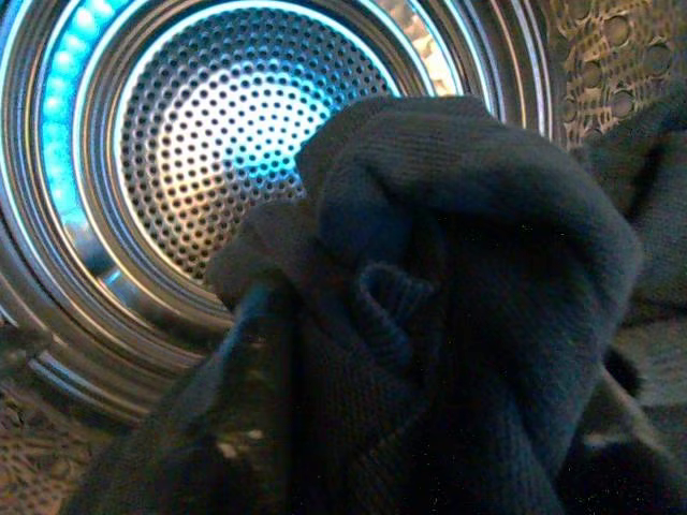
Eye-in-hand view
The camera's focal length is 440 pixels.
(1) How far is the surface at (398, 393) from where the picture was taken? Tell me briefly.
Solution: The depth of the surface at (398, 393) is 2.4 inches.
(2) What's the spatial distance between the drum @ (215, 138) and the surface at (133, 368)? Tell me briefly.
Solution: Measured point to point, the drum @ (215, 138) and the surface at (133, 368) are 9.8 inches apart.
(3) How far does the camera sit from the drum @ (215, 138)? Tell me briefly.
Solution: Seen from the camera, the drum @ (215, 138) lies at a depth of 18.4 inches.
(4) Tell me whether the surface at (349, 343) is closer to the camera than the surface at (130, 340).
Solution: yes
(5) What's the camera's distance to the surface at (171, 361)? Tell me briefly.
Solution: The depth of the surface at (171, 361) is 17.5 inches.
